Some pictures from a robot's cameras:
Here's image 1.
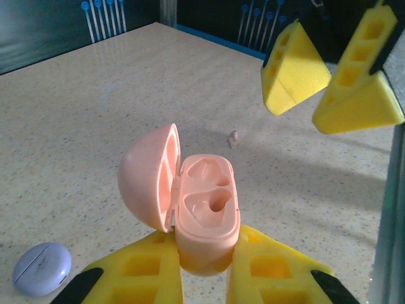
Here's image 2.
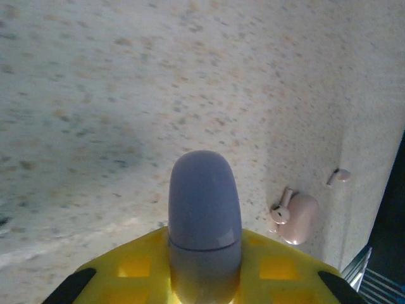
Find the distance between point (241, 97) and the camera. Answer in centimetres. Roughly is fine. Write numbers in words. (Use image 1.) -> Fifty-one centimetres
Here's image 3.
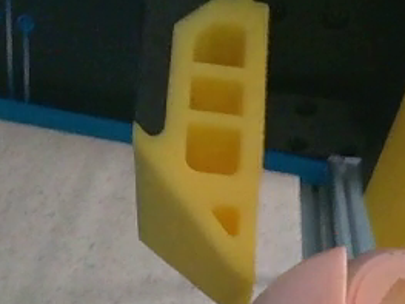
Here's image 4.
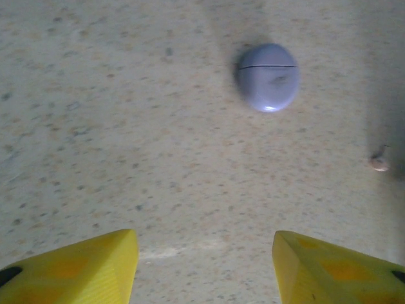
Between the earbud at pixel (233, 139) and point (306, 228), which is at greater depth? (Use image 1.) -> The earbud at pixel (233, 139)
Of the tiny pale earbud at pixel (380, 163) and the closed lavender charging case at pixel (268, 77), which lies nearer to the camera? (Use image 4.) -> The closed lavender charging case
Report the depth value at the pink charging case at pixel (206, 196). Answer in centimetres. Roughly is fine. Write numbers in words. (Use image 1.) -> Nine centimetres
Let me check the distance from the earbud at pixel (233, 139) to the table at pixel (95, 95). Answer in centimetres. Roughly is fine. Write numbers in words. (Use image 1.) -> Twenty-eight centimetres
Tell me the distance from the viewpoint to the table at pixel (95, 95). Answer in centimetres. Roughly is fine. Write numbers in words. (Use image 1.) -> Forty-seven centimetres
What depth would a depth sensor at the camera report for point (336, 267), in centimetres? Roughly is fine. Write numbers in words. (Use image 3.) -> Nine centimetres
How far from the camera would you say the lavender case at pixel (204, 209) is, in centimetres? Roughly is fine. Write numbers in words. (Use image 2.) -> Six centimetres
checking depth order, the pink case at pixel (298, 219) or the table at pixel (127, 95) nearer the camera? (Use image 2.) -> The table
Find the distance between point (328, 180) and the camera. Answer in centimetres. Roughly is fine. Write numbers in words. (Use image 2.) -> Twenty-nine centimetres
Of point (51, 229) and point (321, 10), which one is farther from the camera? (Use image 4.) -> Point (321, 10)
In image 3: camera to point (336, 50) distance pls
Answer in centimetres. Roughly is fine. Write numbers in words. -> Sixteen centimetres
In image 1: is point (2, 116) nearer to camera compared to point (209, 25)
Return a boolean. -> True
